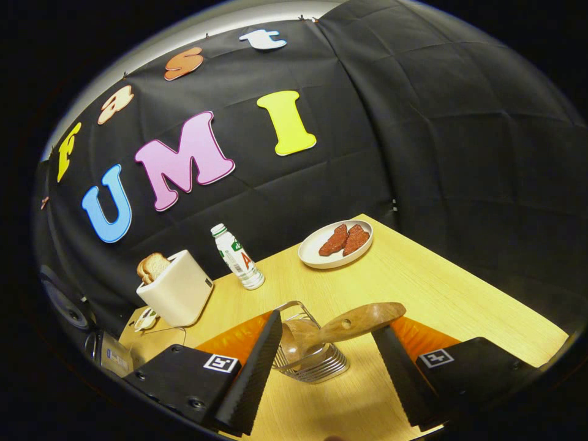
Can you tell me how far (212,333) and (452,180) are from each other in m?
0.934

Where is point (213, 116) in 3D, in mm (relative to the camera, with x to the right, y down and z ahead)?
(-338, -466, 633)

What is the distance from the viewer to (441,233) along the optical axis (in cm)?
67.4

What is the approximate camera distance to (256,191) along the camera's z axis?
73.2 centimetres

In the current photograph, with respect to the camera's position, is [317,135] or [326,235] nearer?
[326,235]

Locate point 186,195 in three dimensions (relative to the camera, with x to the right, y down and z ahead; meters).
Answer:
(-0.421, -0.109, 0.678)

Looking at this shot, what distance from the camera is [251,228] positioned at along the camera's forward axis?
75.4 centimetres

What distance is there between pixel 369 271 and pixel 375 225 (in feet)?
0.702

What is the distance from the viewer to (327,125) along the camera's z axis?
0.727 m

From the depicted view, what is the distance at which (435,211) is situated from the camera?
0.666 metres

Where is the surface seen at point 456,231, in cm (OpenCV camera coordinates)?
(66.0, 4.9, 60.2)

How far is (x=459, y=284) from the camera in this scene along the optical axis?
208 millimetres

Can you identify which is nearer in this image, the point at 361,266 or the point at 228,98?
the point at 361,266

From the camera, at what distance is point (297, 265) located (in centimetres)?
52.4

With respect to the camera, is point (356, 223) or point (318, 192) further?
point (318, 192)

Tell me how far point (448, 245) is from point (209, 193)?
102.1cm

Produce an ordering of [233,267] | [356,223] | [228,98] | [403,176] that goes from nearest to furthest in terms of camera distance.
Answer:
[233,267], [356,223], [228,98], [403,176]

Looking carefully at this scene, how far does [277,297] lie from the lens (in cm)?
42.2

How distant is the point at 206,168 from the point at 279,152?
0.291m

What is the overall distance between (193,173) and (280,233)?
0.446 m

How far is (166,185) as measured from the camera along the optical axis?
65.0cm

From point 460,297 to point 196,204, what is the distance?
82.1cm

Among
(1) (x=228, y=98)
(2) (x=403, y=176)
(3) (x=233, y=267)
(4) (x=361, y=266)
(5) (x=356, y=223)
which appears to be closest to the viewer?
(4) (x=361, y=266)
